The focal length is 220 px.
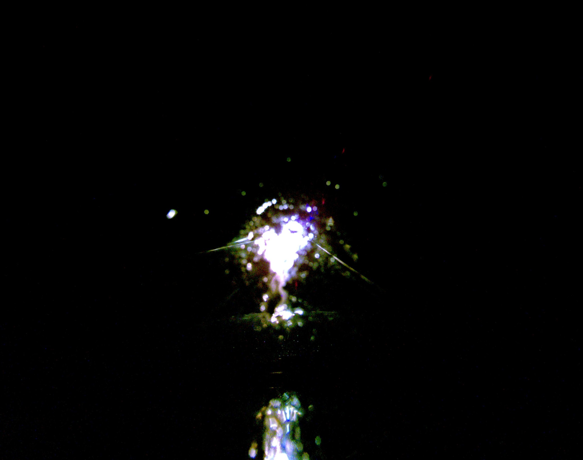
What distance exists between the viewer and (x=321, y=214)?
24.6 meters

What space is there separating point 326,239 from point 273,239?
365 inches

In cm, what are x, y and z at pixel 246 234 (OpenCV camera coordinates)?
(-787, 87, 3486)

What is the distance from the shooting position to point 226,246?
22661 millimetres

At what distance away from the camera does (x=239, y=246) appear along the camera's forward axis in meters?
23.1

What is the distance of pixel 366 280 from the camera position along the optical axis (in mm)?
6556

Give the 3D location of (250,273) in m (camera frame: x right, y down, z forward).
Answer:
(-1.60, 1.55, 7.70)

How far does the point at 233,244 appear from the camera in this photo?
25474mm

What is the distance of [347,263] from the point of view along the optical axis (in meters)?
9.59

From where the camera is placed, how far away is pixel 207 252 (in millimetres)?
17717

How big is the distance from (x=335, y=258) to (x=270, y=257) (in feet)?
12.7

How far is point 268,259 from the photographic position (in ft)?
39.7

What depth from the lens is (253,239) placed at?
37.4 meters

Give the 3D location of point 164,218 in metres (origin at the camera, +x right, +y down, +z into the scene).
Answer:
(-46.61, -3.45, 77.51)
